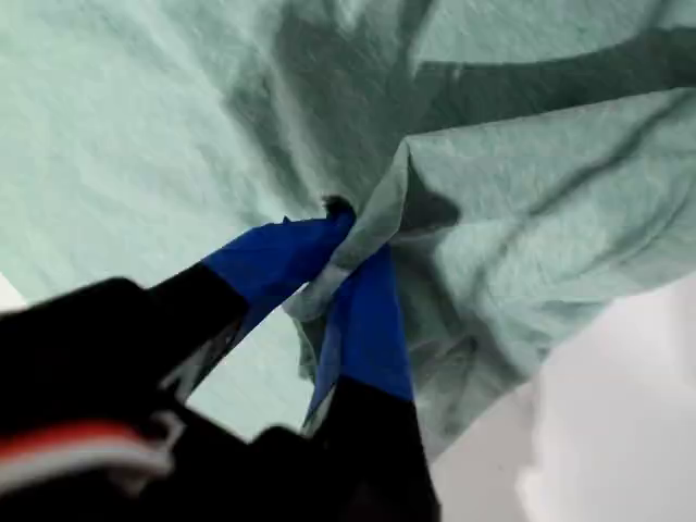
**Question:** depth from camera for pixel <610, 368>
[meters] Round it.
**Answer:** ~0.19 meters

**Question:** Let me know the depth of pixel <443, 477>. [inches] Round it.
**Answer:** ~10 inches

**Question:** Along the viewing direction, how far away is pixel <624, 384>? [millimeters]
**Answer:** ~187 millimeters

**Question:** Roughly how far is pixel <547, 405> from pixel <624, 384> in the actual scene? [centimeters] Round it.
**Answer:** ~3 centimeters

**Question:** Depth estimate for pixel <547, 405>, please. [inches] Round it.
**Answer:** ~8 inches

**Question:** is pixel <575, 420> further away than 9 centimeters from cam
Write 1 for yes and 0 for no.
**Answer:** 1

